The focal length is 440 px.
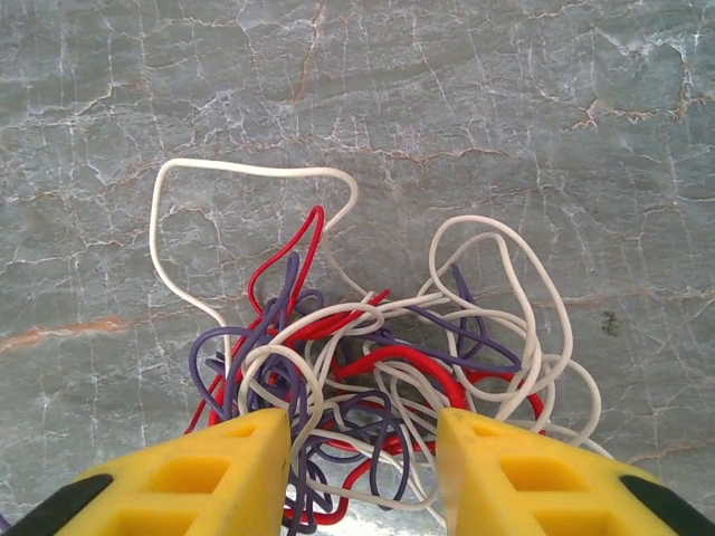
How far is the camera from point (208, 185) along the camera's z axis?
16.8cm

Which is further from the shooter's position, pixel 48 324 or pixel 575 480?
pixel 48 324

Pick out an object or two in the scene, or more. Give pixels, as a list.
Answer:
- cables [369, 357]

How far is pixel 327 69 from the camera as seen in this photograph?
16.7 centimetres

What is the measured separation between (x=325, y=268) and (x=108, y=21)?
0.139 meters

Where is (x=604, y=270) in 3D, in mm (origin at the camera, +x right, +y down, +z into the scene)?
(84, 2, 150)

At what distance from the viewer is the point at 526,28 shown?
0.161 m

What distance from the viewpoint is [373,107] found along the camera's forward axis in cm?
16.4

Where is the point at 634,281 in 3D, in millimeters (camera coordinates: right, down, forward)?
(93, 6, 148)

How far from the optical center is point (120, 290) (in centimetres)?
16.7

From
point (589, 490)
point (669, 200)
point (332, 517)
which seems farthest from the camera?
point (669, 200)

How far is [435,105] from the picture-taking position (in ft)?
0.530

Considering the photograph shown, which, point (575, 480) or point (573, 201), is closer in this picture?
point (575, 480)

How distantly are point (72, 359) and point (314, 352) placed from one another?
9.8cm

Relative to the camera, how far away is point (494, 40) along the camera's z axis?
16.2 cm

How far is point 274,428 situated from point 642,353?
0.129 meters

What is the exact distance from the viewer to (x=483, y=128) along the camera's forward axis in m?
0.159

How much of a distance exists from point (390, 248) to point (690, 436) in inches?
4.59
